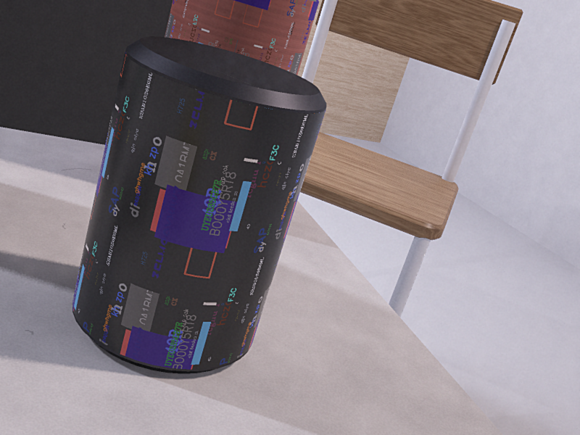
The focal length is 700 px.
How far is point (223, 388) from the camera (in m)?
0.26
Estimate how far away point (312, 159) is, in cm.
139.5
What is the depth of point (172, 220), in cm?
23.2
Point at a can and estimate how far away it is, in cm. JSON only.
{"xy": [192, 204], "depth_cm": 22.9}
